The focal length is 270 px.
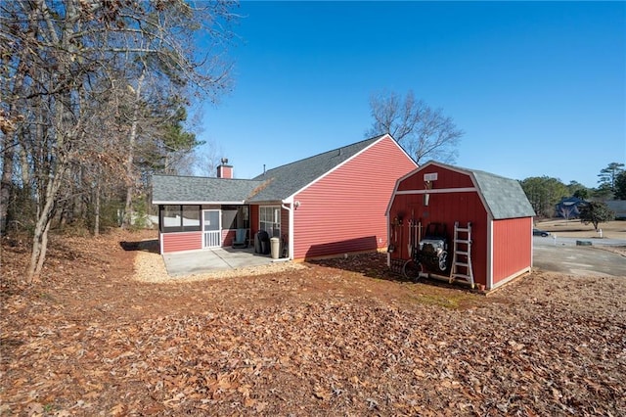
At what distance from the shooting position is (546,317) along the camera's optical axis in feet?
18.3

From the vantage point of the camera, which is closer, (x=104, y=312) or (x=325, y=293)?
(x=104, y=312)

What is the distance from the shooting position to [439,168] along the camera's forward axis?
8562 mm

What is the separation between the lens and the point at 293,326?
5.02m

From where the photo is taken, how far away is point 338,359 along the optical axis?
3.90 metres

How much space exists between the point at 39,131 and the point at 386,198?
14276 mm

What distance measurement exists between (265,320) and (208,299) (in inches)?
83.1

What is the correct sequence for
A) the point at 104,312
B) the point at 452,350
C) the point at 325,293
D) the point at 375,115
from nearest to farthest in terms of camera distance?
the point at 452,350, the point at 104,312, the point at 325,293, the point at 375,115

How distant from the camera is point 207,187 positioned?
50.4 feet

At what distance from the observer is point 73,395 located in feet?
9.73

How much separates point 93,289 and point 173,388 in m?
5.37

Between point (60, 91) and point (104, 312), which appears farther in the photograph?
point (104, 312)

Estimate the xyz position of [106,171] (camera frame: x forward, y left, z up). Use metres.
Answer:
(7.88, 5.96, 1.06)

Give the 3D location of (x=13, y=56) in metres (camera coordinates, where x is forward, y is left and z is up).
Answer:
(3.76, 4.12, 2.09)

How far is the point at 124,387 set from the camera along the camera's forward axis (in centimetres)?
316

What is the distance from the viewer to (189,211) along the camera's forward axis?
1386 cm

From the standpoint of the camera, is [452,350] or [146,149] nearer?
[452,350]

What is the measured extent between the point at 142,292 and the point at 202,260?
14.7ft

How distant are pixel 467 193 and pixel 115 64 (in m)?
10.3

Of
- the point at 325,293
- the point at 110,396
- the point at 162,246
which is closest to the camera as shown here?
the point at 110,396

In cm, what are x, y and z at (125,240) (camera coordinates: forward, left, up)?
(1717, 1175, -199)

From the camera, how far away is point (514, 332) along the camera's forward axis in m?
4.89

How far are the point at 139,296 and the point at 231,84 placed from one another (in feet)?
18.1
